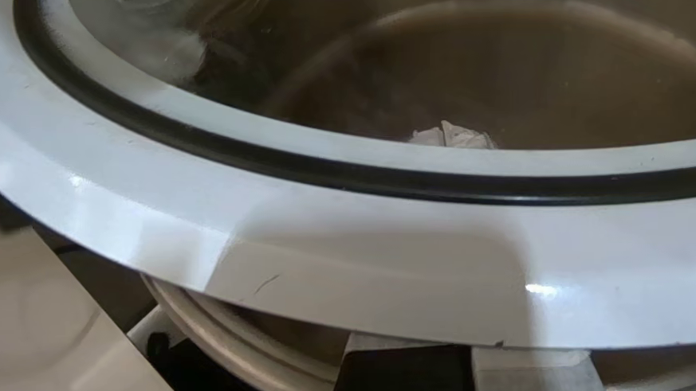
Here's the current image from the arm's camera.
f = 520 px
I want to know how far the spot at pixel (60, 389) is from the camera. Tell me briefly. The spot at pixel (60, 389) lies at roughly 29.0 cm from the camera.
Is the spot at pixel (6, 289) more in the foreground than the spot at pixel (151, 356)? no
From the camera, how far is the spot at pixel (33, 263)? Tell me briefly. The camera sees the spot at pixel (33, 263) at a depth of 35.4 cm.
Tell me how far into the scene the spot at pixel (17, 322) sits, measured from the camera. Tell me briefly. In this image, the depth of the spot at pixel (17, 322) is roughly 32.5 cm.
